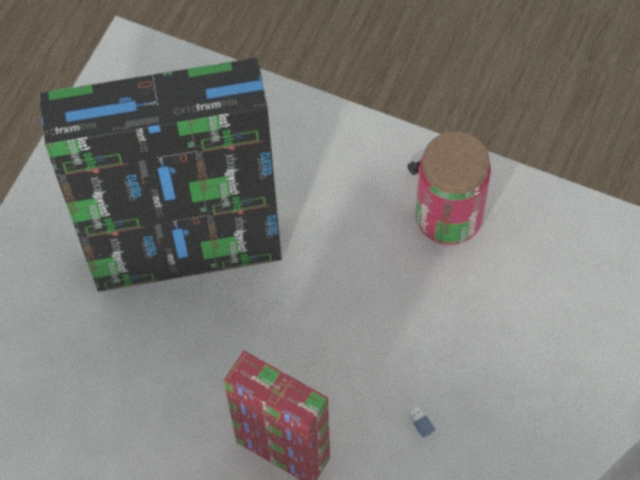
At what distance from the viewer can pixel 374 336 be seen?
5.144 feet

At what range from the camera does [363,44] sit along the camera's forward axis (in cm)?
272.6

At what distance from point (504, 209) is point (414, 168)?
0.11m

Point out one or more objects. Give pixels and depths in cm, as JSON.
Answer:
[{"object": "plug", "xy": [421, 422], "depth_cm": 151.5}, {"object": "jar", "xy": [452, 188], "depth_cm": 150.2}]

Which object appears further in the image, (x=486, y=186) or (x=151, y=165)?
(x=486, y=186)

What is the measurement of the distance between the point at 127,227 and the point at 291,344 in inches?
8.66

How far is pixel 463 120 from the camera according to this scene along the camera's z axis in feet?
8.69

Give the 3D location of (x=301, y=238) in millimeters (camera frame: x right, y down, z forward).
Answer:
(-20, -2, 1622)

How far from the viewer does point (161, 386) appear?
60.90 inches

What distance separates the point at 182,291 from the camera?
62.81 inches

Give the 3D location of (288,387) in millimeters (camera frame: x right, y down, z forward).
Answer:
(-29, 134, 1356)

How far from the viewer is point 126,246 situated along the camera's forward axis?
4.972 ft

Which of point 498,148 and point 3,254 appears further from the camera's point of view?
point 498,148

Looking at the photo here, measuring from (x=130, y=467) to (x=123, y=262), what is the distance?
0.692ft

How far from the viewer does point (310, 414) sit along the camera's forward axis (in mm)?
1344

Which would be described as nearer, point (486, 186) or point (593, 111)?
point (486, 186)

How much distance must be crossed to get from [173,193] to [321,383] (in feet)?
0.87

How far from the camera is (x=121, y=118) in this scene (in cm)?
132.9
